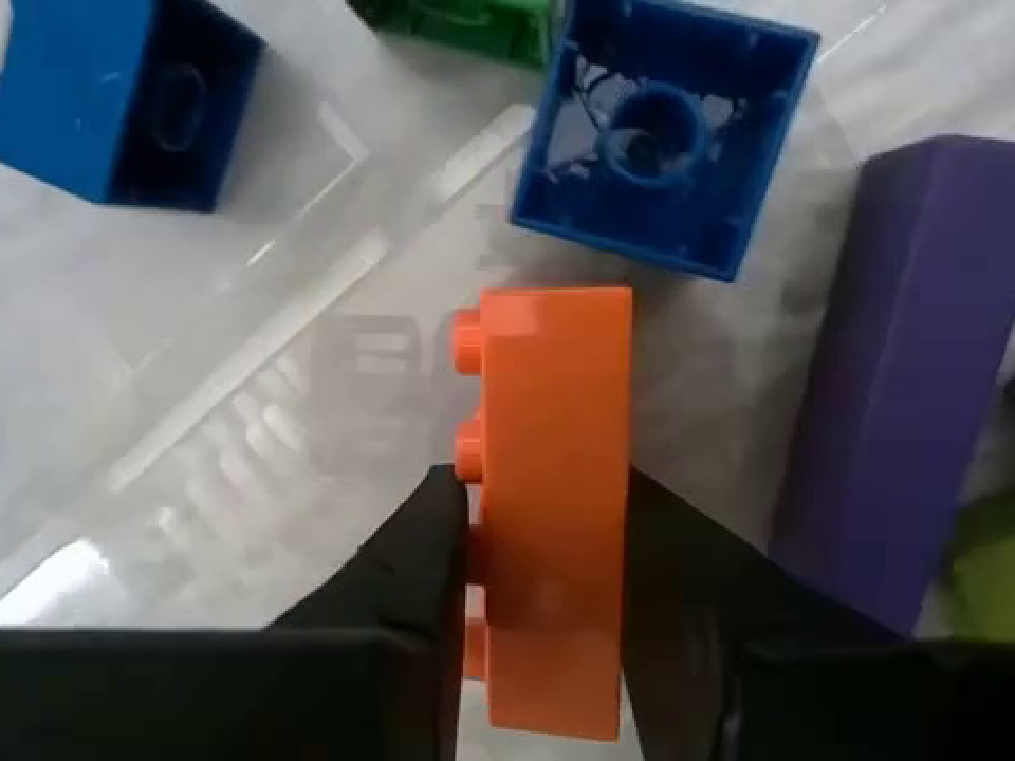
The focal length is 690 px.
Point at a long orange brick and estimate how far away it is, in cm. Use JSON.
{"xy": [550, 504], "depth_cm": 9.0}
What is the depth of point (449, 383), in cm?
11.9
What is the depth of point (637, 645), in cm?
8.2
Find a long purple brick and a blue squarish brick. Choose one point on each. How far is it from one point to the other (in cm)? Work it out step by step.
Long purple brick: pixel (916, 362), depth ≈ 8.8 cm
Blue squarish brick: pixel (665, 130), depth ≈ 9.0 cm
Difference across the image ≈ 4.4 cm
Depth difference = 9.0 - 8.8 = 0.2 cm
Distance = √(difference across the image² + depth difference²) = √(4.4² + 0.2²) = 4.4 cm
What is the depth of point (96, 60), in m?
0.088
